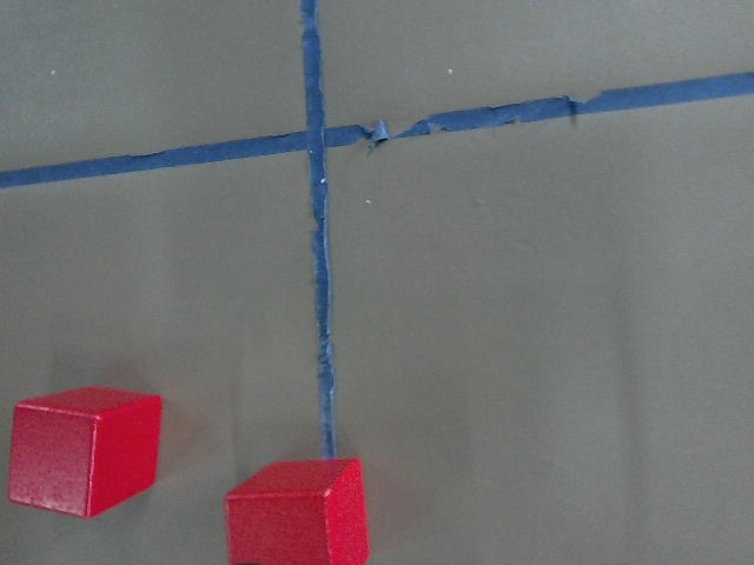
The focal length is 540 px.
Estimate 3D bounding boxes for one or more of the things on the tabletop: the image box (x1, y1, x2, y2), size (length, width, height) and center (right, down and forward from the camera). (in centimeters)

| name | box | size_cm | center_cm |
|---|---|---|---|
| red cube | [8, 387, 161, 518] | [5.0, 4.8, 5.2] | [-14.5, 8.2, 27.9] |

